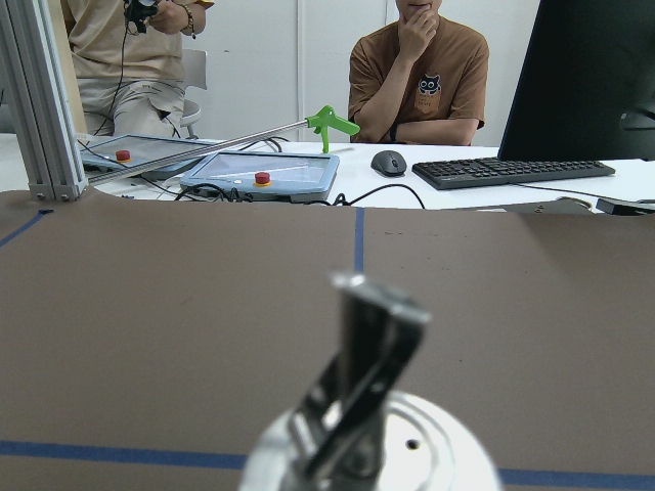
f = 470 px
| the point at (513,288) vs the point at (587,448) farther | The point at (513,288). |
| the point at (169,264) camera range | 0.49 meters. |
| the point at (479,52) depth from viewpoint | 1.44 meters. |
